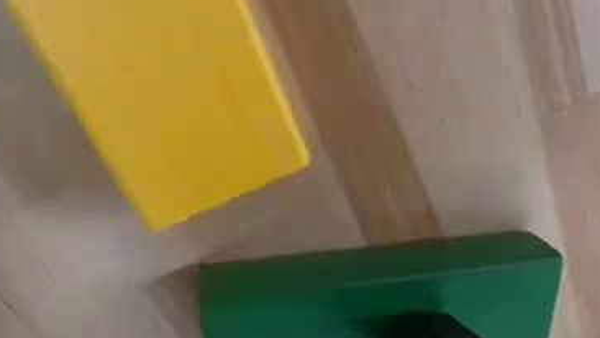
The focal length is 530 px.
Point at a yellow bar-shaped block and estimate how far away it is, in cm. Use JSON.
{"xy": [141, 69], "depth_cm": 7.7}
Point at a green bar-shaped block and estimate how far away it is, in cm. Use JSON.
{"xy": [379, 312], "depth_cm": 10.6}
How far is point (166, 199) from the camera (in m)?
0.083
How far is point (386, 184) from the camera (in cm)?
10.8
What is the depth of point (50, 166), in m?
0.089
